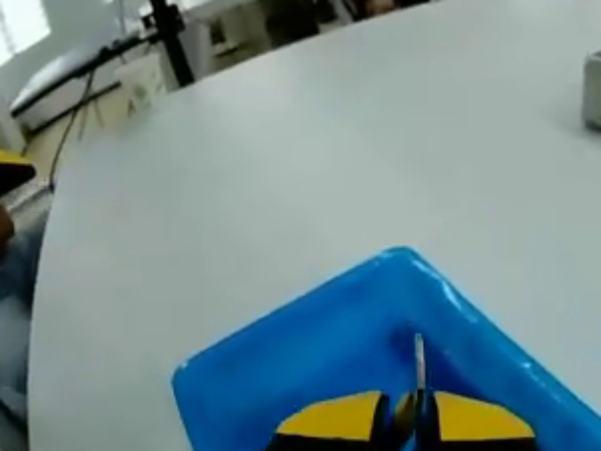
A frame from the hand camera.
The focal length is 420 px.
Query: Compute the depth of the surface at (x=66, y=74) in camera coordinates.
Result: 23.7 in.
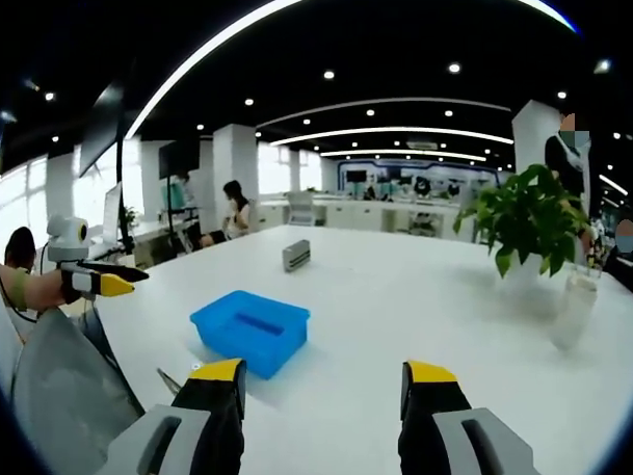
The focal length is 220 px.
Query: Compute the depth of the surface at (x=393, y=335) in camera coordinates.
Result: 12.8 in.
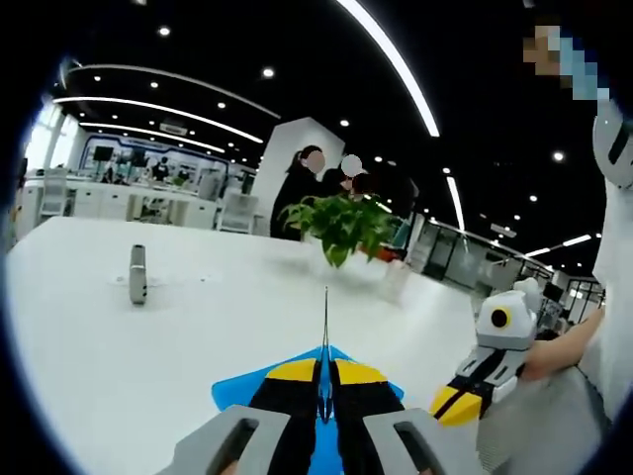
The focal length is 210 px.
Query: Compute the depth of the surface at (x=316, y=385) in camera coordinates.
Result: 3.0 in.
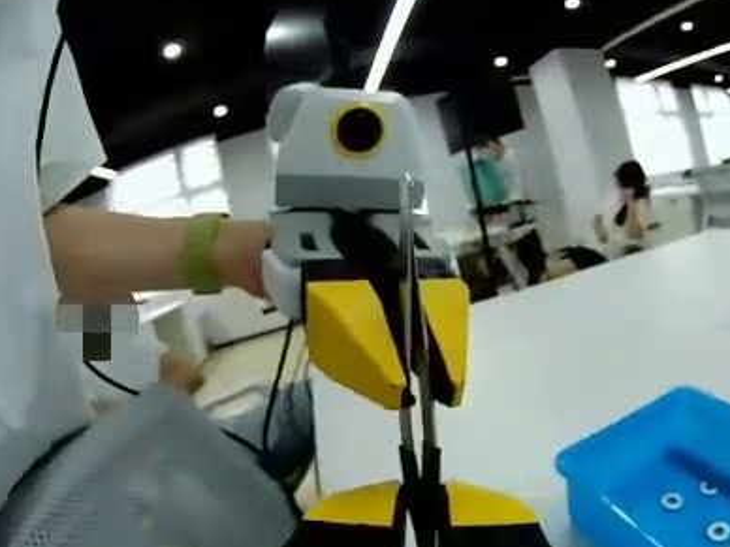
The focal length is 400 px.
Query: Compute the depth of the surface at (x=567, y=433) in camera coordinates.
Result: 11.2 in.
